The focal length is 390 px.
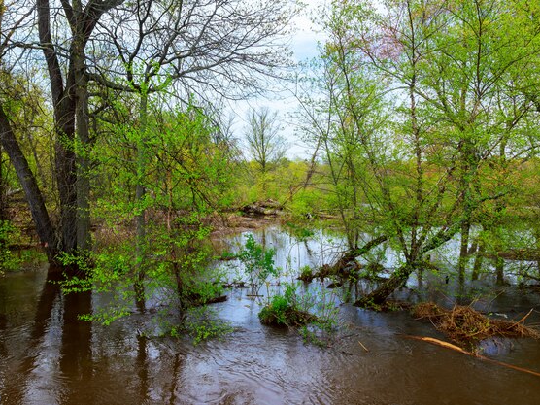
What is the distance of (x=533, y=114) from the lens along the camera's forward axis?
891cm

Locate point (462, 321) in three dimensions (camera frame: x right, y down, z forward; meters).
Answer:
(3.52, 2.19, 7.32)

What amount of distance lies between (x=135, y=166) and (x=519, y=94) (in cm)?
723

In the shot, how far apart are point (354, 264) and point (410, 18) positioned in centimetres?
652

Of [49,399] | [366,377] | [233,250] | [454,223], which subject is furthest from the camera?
[233,250]

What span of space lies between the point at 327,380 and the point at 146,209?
3.73 m

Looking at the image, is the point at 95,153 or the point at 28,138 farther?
the point at 28,138

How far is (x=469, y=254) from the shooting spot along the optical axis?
29.1 feet

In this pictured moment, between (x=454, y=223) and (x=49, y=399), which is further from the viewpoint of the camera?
(x=454, y=223)

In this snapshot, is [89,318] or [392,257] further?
[392,257]

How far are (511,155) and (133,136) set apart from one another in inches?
269

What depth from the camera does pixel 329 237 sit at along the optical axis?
1045 cm

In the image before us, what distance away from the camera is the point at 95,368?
223 inches

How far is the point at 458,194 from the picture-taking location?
758 centimetres

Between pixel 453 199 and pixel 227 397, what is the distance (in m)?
5.53

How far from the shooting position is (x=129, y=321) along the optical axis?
7500 mm

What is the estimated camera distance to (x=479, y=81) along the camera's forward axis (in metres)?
7.51

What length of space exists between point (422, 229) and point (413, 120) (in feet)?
7.37

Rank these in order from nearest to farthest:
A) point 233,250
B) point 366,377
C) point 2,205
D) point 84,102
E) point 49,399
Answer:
point 49,399 < point 366,377 < point 84,102 < point 2,205 < point 233,250

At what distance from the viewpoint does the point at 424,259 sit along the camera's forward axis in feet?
27.5

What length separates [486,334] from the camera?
6.94 meters

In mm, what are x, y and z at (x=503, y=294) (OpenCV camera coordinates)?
(5546, 2194, 9538)

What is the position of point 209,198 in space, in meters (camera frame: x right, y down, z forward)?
(-0.96, -0.06, 6.19)
